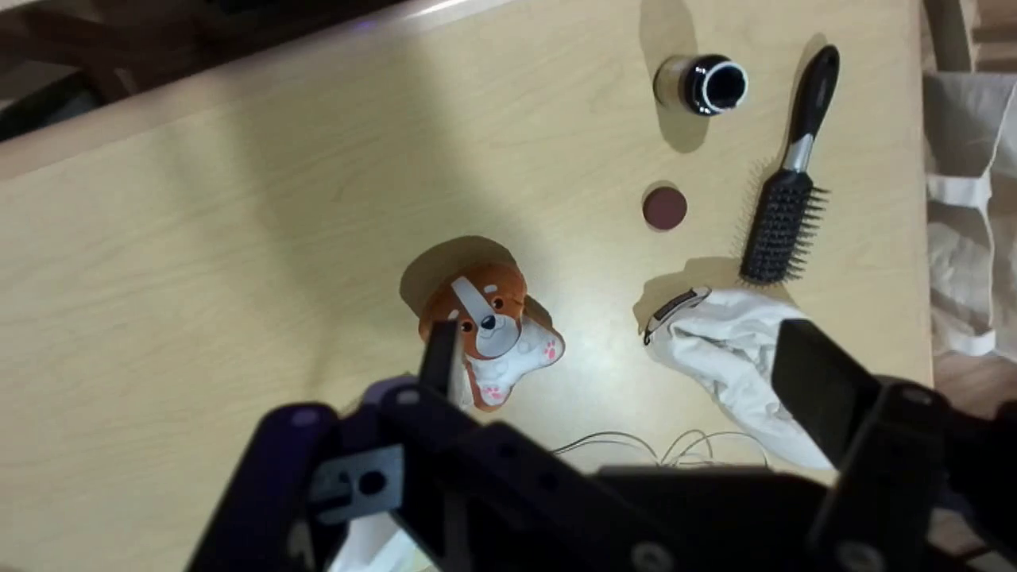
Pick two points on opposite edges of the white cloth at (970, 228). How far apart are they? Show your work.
True span ≈ 31.0 cm
Opposite edges: (970, 74), (970, 354)
Apparent span = 354 - 74 = 280 px
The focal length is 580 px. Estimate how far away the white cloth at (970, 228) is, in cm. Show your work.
Depth = focal length * true span / apparent span = 580 * 31.0 / 280 = 64.2 cm
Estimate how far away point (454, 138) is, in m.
0.508
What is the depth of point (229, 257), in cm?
51.3
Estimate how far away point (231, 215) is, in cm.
50.1
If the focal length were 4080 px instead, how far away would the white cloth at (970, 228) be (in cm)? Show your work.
Depth = focal length * true span / apparent span = 4080 * 31.0 / 280 = 451.7 cm
